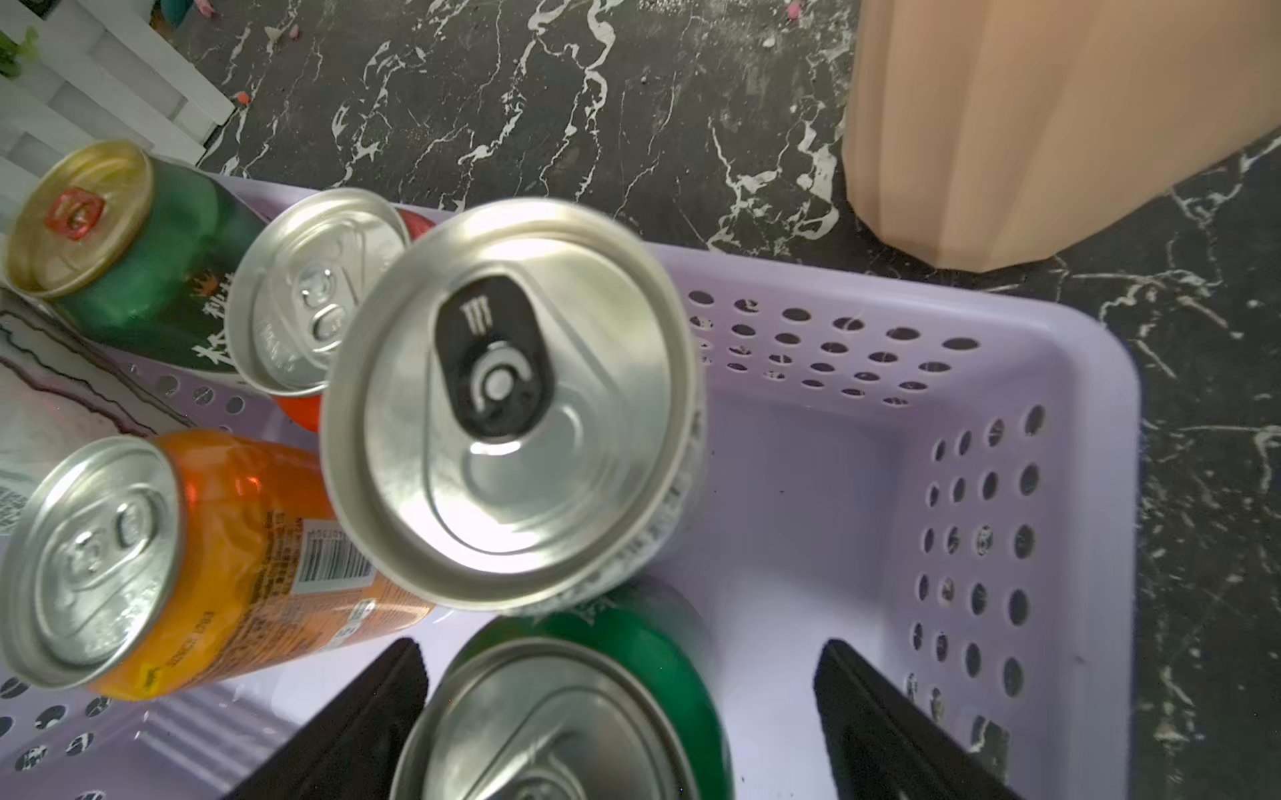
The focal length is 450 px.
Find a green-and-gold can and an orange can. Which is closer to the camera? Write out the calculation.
Green-and-gold can: pixel (131, 240), depth ≈ 14.1 cm
Orange can: pixel (184, 571), depth ≈ 10.6 cm
Comparison: 10.6 < 14.1
Closer to the camera: orange can
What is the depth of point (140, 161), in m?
0.149
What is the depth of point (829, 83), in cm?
24.0
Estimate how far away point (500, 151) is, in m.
0.273
